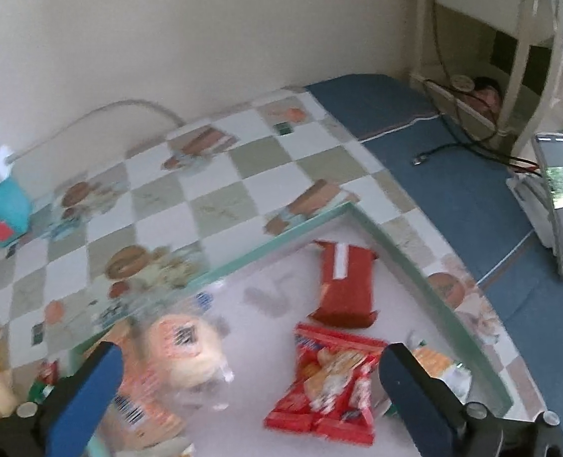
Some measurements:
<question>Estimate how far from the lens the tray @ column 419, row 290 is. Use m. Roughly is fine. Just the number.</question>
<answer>0.24</answer>
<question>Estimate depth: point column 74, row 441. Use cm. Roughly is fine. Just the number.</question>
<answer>5</answer>
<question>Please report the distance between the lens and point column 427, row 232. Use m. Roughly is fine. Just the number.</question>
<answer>0.29</answer>
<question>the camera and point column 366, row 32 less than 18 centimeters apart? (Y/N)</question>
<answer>N</answer>
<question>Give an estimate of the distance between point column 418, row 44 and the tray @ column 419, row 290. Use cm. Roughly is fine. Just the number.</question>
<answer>46</answer>
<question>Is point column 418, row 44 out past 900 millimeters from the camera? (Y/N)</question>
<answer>N</answer>
